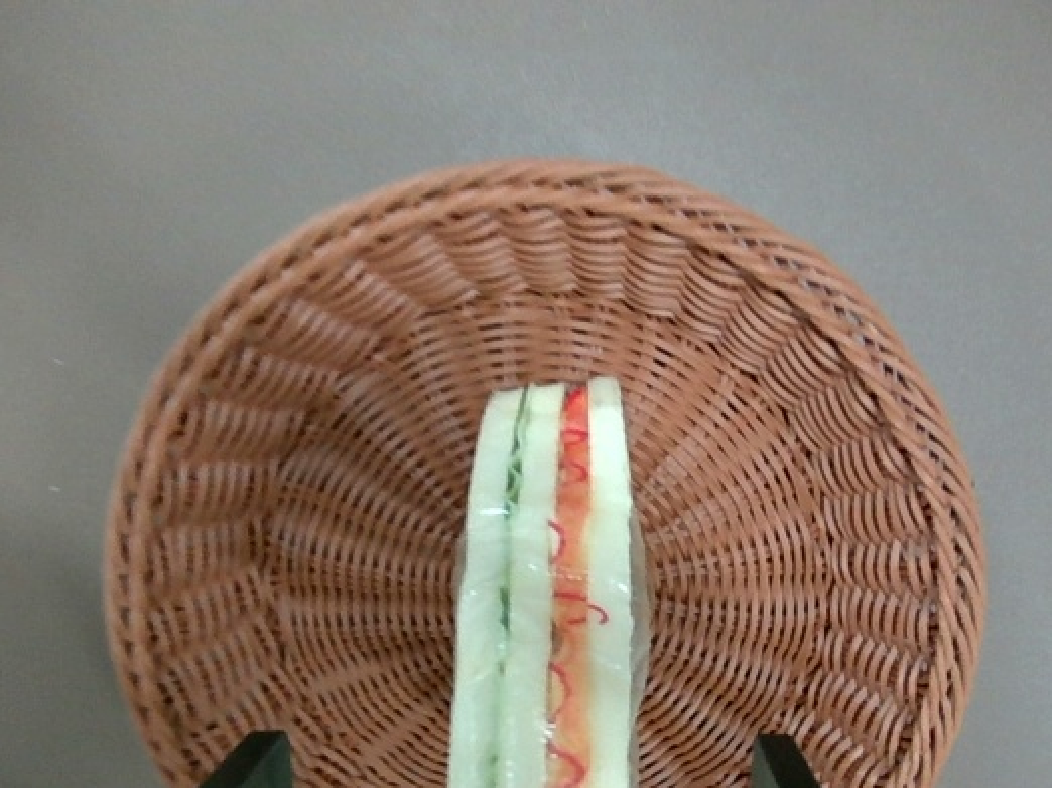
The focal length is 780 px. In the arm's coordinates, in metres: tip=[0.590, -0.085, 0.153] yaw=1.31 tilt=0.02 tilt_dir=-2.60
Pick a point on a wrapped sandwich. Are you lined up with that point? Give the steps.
Wrapped sandwich: at (541, 647)
Where the gripper would land: (541, 666)
Gap right in the picture ≈ -0.001 m
Gap up in the picture ≈ 0.003 m
Picture right, in the arm's axes = (cos(yaw), sin(yaw)) = (cos(1.31), sin(1.31)) = (0.258, 0.966)
Picture up, in the arm's axes = (-sin(yaw), cos(yaw)) = (-0.966, 0.258)
Move = gap right × picture right + gap up × picture up = -0.001 × (0.258, 0.966) + 0.003 × (-0.966, 0.258) = (-0.003, 0.000) m
New position = tip + move = (0.590, -0.085) + (-0.003, 0.000) = (0.587, -0.085) m
Length of the move = √((-0.003)² + 0.000²) = 0.003 m
Lined up (within 0.02 m)? 0.003 < 0.02, so yes
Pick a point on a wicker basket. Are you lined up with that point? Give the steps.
Wicker basket: at (821, 462)
Where the gripper would land: (541, 666)
Gap right in the picture ≈ 0.098 m
Gap up in the picture ≈ 0.043 m
Picture right, in the arm's axes = (cos(yaw), sin(yaw)) = (cos(1.31), sin(1.31)) = (0.258, 0.966)
Picture up, in the arm's axes = (-sin(yaw), cos(yaw)) = (-0.966, 0.258)
Move = gap right × picture right + gap up × picture up = 0.098 × (0.258, 0.966) + 0.043 × (-0.966, 0.258) = (-0.016, 0.106) m
New position = tip + move = (0.590, -0.085) + (-0.016, 0.106) = (0.574, 0.021) m
Length of the move = √((-0.016)² + 0.106²) = 0.107 m
Lined up (within 0.02 m)? 0.107 ≥ 0.02, so no
